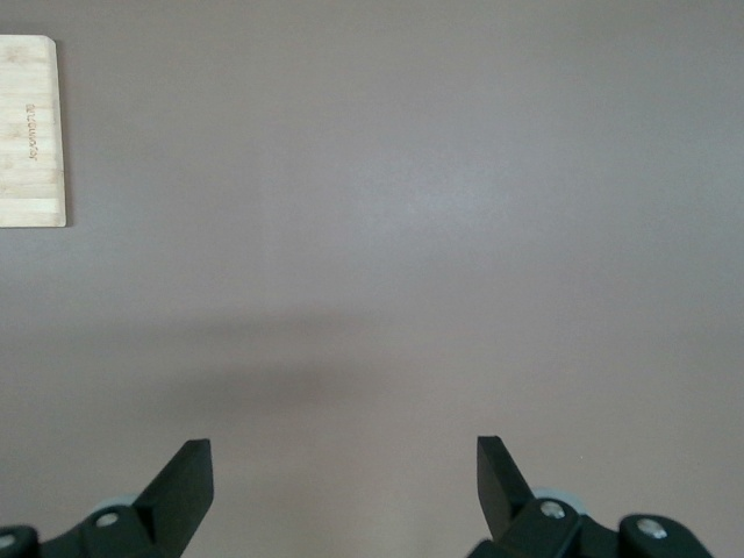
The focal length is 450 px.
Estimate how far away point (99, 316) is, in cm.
60.9
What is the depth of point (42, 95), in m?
0.57
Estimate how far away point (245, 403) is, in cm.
62.2
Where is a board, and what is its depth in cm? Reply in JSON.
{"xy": [31, 167], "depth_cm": 58.0}
